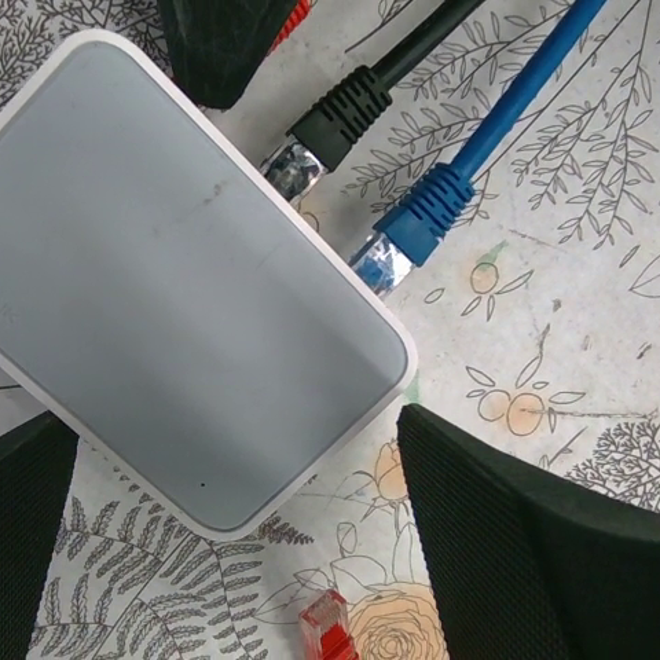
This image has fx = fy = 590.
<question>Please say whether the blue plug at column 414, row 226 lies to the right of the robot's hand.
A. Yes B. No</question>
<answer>A.</answer>
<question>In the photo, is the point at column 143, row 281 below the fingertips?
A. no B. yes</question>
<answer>A.</answer>
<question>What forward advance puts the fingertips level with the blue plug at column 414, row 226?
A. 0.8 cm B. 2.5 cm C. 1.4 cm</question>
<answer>B.</answer>
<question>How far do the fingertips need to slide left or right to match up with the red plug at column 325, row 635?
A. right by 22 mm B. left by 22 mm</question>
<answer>A.</answer>
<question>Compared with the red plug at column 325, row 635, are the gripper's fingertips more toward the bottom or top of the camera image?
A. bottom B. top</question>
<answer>B.</answer>
